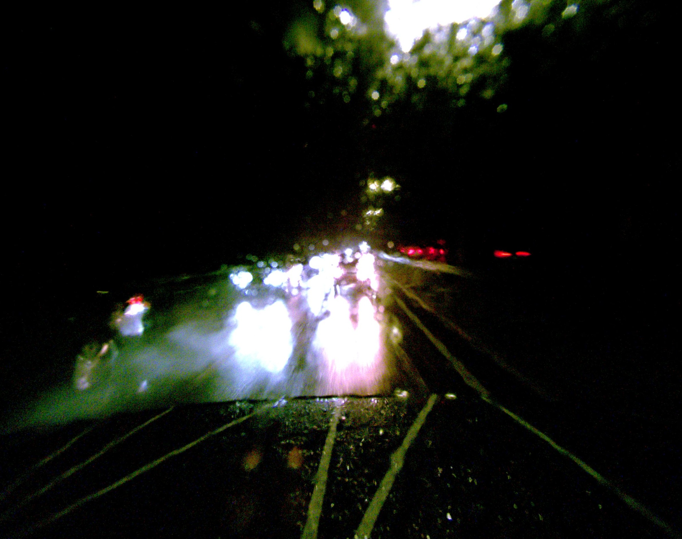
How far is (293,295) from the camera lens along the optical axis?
10949 millimetres

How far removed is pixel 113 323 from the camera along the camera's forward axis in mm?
2973

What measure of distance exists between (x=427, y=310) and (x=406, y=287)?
150 inches

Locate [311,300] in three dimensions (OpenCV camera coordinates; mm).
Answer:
(-998, 1078, 9823)

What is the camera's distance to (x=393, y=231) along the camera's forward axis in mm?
23147

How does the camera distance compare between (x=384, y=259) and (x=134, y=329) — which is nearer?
(x=134, y=329)

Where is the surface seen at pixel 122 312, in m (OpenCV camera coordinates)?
(-2.38, 0.47, 3.09)

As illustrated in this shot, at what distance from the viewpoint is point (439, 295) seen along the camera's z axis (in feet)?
27.8

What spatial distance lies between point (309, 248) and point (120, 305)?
75806mm

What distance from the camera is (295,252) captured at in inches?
2325

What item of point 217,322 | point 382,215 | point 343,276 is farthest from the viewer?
point 382,215

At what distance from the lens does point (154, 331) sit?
10.6ft

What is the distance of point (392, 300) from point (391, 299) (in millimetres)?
233

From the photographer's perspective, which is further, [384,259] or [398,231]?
[384,259]

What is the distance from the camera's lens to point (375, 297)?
383 inches

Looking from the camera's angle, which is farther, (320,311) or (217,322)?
(320,311)

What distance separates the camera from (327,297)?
1096 centimetres

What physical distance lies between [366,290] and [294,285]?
320 cm

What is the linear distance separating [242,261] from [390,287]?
22279 mm

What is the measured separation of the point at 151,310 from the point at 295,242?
56270 mm

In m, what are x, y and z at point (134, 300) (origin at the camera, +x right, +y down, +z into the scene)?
(-2.39, 0.36, 3.28)

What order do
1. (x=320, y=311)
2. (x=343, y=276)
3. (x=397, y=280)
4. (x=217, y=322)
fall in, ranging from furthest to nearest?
(x=397, y=280) → (x=343, y=276) → (x=320, y=311) → (x=217, y=322)

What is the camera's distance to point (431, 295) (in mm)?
8679
